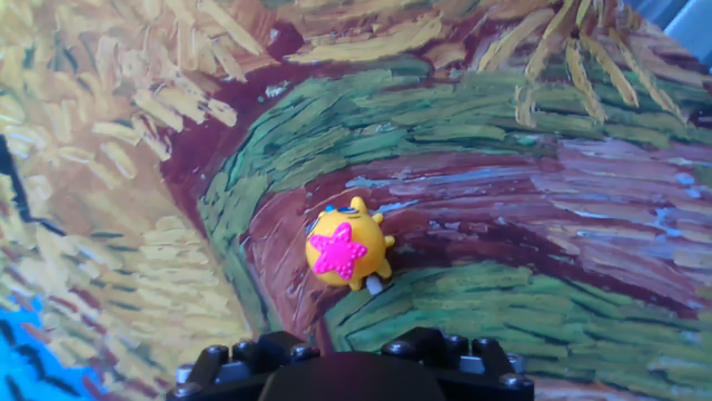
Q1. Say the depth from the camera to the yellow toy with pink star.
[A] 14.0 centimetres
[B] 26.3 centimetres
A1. B

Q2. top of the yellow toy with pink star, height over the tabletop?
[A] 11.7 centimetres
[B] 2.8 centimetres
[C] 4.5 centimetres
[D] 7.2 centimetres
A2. D

